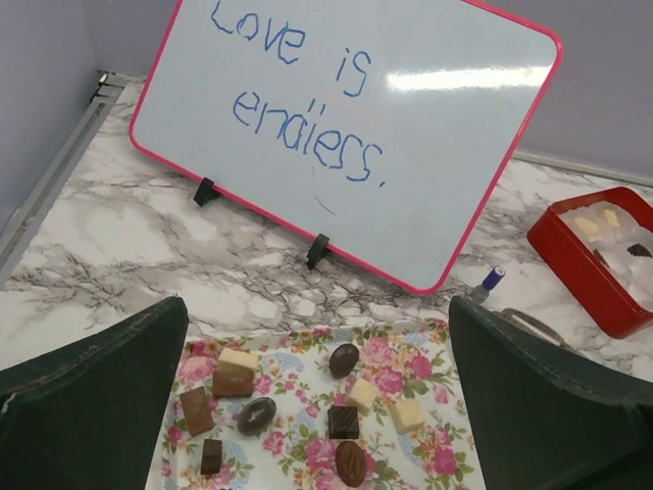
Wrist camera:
From this vantage point, how far off is the red box near (574, 278)?
a: 0.345 m
b: 0.556 m
c: 0.897 m
d: 1.448 m
Answer: b
Does the gap between the lens and pixel (511, 240) exceed 1.5 m?
a: No
b: Yes
Answer: a
I need the actual distance from pixel (328, 188) to the red box near (574, 278), not the on-screen one.
a: 0.340 m
b: 0.078 m
c: 0.128 m
d: 0.208 m
Answer: a
How far off is pixel (428, 206) from whoever took this picture?
a: 0.731 m
b: 0.472 m
Answer: b
which is nearer, pixel (395, 266) or pixel (598, 388)
a: pixel (395, 266)
b: pixel (598, 388)
Answer: b
